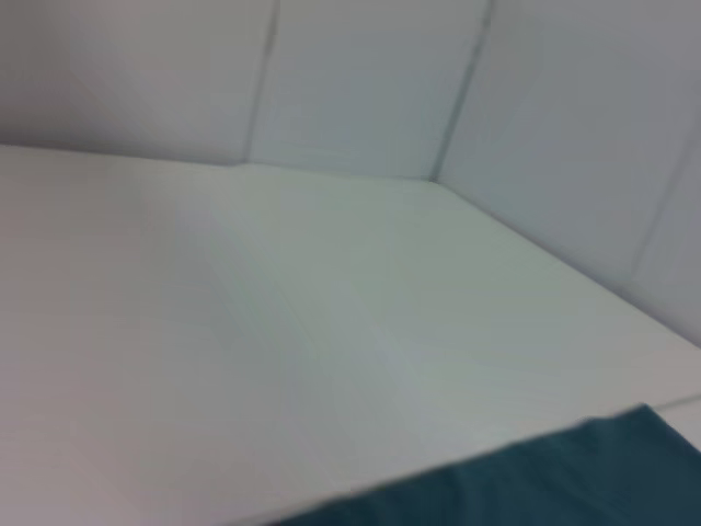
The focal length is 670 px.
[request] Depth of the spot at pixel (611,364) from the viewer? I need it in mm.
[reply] 723mm
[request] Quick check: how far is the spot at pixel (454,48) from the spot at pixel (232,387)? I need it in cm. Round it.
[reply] 78cm
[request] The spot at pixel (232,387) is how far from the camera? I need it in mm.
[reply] 487mm
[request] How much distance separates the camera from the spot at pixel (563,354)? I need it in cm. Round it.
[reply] 71cm
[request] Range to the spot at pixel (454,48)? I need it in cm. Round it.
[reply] 107cm
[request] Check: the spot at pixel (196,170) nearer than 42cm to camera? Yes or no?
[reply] No
